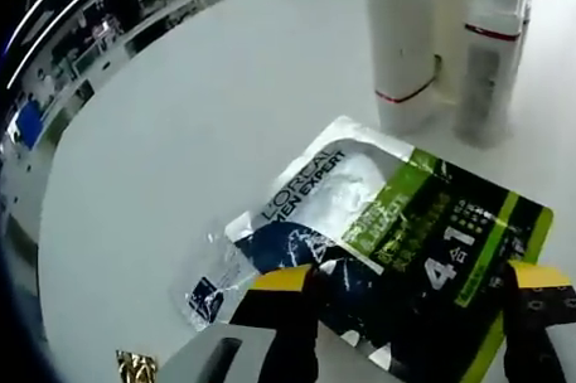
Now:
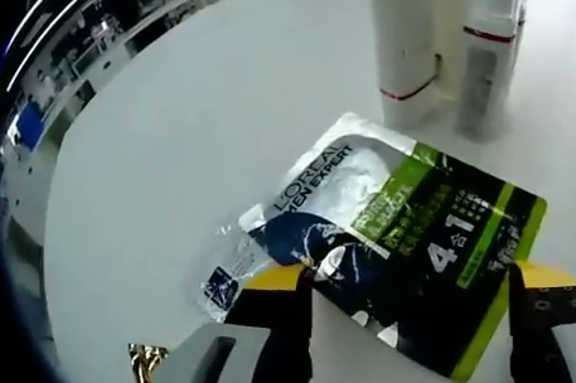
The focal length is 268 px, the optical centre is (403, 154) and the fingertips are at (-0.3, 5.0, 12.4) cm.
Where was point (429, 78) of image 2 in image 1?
[427, 80]
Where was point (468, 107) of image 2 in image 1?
[469, 110]
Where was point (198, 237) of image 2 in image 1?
[187, 241]
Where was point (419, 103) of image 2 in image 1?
[417, 107]
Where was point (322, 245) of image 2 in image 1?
[310, 258]
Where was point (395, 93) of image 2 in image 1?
[391, 96]
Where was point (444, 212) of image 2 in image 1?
[442, 224]
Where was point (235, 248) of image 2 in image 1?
[221, 258]
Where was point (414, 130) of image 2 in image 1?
[411, 135]
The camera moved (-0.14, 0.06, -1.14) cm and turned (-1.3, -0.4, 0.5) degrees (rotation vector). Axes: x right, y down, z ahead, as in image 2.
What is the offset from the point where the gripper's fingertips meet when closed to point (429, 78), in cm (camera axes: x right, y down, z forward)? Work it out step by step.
In image 1: (427, 80)
Lens distortion: small
With the camera's turn undone = (427, 80) rotated by (1.3, 0.4, -0.5) degrees = (428, 73)
Parallax in y = 73 - 78 = -5 px, too small to triangulate
Depth ≈ 17.1 cm
Right of the camera ≈ 1.7 cm
Down from the camera ≈ -5.0 cm
From the fingertips = (right, down, depth) - fingertips = (1.7, -5.0, 17.1) - (-0.3, 5.0, 12.4) = (2.0, -10.0, 4.7) cm
If I closed now, would that point be between the fingertips? no
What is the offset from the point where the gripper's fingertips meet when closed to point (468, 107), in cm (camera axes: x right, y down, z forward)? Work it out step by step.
In image 1: (469, 110)
Lens distortion: small
With the camera's turn undone = (469, 110) rotated by (1.3, 0.4, -0.5) degrees = (471, 103)
Parallax in y = 103 - 107 = -4 px, too small to triangulate
Depth ≈ 17.1 cm
Right of the camera ≈ 4.3 cm
Down from the camera ≈ -3.1 cm
From the fingertips = (right, down, depth) - fingertips = (4.3, -3.1, 17.1) - (-0.3, 5.0, 12.4) = (4.6, -8.1, 4.7) cm
If I closed now, would that point be between the fingertips? no
